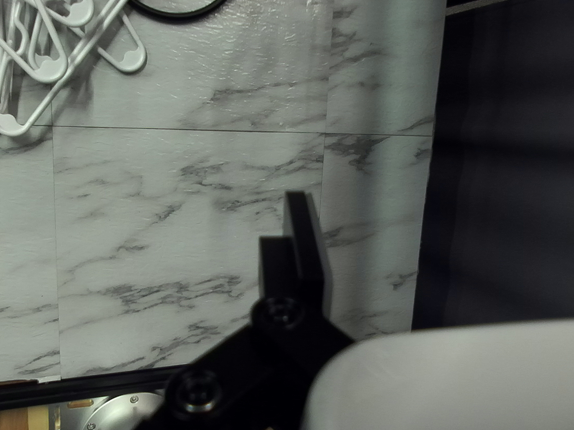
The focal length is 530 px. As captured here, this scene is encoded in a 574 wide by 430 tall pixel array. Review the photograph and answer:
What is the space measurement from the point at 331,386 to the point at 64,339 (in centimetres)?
56.7

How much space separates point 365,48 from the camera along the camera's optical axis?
654mm

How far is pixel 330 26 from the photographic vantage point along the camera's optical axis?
62.9 centimetres

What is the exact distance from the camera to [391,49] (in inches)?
26.34

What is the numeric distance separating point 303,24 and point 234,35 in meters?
0.084

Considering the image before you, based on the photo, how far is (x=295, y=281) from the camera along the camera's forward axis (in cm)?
11.2

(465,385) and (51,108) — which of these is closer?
(465,385)

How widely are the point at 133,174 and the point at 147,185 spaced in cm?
2.0

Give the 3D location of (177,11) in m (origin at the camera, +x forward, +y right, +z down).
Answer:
(0.552, -0.115, -0.214)

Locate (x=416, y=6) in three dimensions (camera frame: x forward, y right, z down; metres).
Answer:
(0.672, 0.157, -0.256)

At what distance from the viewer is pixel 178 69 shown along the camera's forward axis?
564mm

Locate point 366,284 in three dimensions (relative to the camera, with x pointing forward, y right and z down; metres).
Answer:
(0.722, 0.104, 0.093)

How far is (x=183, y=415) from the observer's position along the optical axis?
0.289 ft

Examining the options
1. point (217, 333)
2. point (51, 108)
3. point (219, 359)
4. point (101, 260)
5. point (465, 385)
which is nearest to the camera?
point (465, 385)

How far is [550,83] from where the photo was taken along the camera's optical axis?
692mm

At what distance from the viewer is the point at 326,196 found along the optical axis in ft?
2.202

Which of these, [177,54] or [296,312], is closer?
[296,312]

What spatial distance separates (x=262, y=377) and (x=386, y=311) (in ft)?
2.203

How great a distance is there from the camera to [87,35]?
51.2cm

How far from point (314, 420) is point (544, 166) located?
2.354ft

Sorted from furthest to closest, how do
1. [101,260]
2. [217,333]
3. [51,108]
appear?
[217,333]
[101,260]
[51,108]

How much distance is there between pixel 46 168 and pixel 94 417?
29.2cm

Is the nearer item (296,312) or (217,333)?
(296,312)
